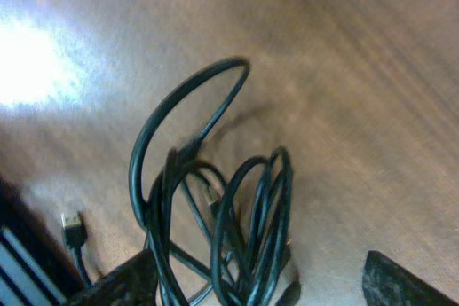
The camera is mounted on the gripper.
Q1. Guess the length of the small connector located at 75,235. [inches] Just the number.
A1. 1.2

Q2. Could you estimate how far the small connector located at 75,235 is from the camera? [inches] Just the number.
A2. 10.3

